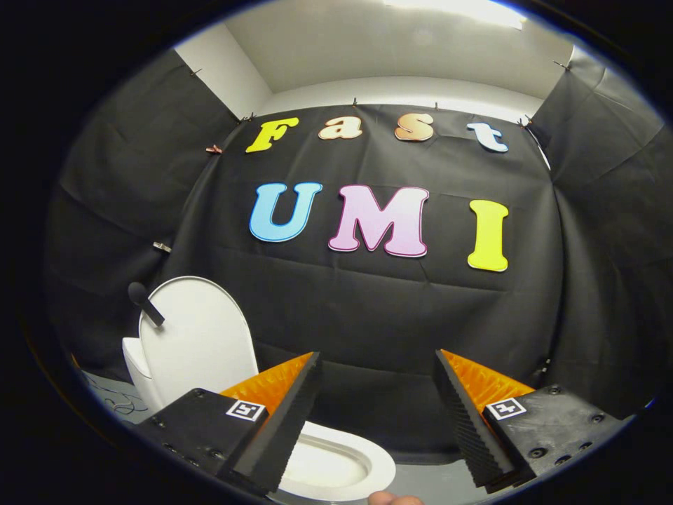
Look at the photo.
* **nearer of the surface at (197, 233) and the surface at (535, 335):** The surface at (535, 335).
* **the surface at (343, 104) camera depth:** 118.8 centimeters.
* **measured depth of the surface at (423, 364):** 62.8 centimeters.
